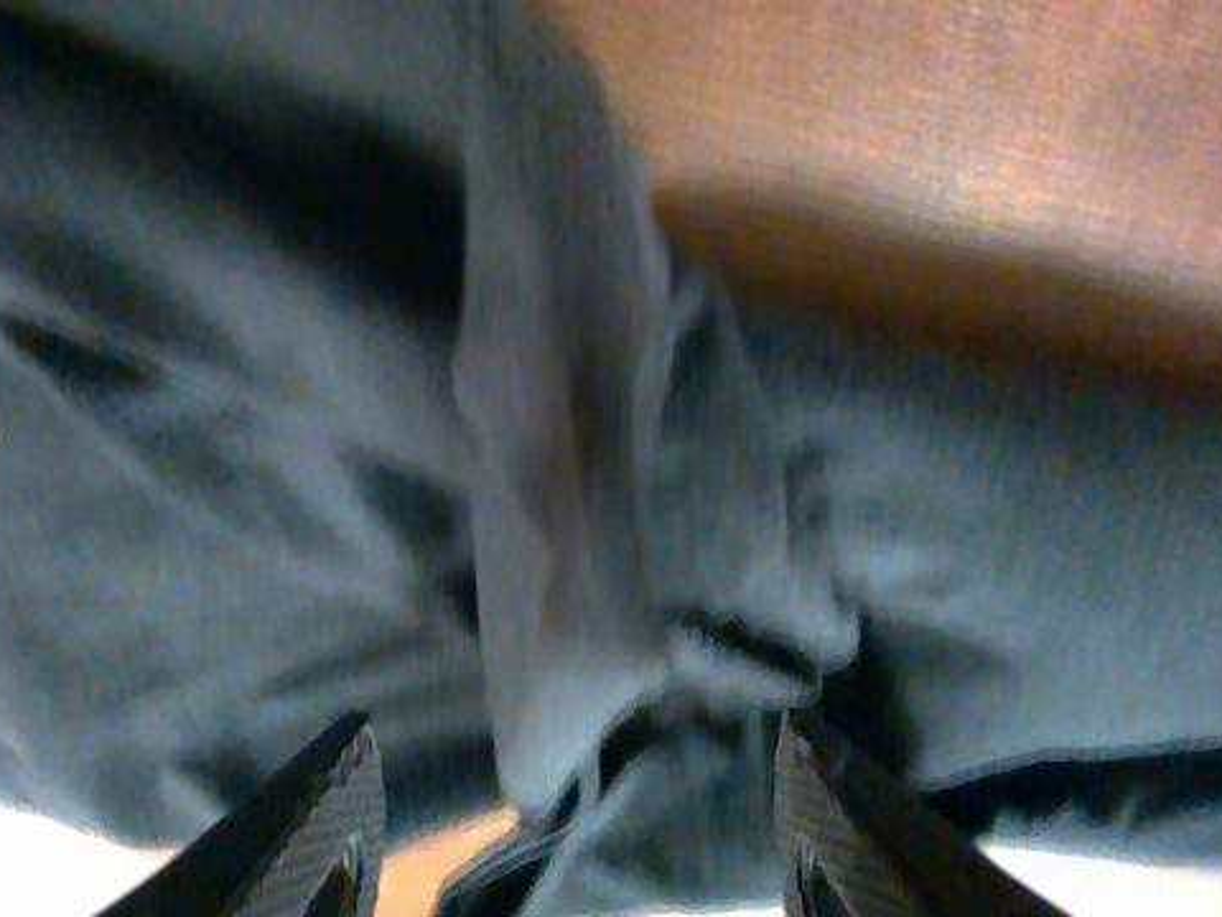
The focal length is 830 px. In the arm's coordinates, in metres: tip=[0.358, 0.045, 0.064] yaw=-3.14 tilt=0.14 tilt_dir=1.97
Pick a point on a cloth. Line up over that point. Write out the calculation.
Cloth: at (434, 480)
Going straight down, the gripper lands at: (563, 447)
Offset right in the image ≈ -0.024 m
Offset up in the image ≈ -0.011 m
Image right, in the arm's axes = (cos(yaw), sin(yaw)) = (cos(-3.14), sin(-3.14)) = (-1.000, -0.002)
Image up, in the arm's axes = (-sin(yaw), cos(yaw)) = (0.002, -1.000)
Move = offset right × image right + offset up × image up = -0.024 × (-1.000, -0.002) + (-0.011) × (0.002, -1.000) = (0.024, 0.011) m
Goal = tip + move = (0.358, 0.045) + (0.024, 0.011) = (0.382, 0.056) m
Length of the move = √(0.024² + 0.011²) = 0.026 m
Lined up to begin with (within 0.02 m)? 0.026 ≥ 0.02, so no
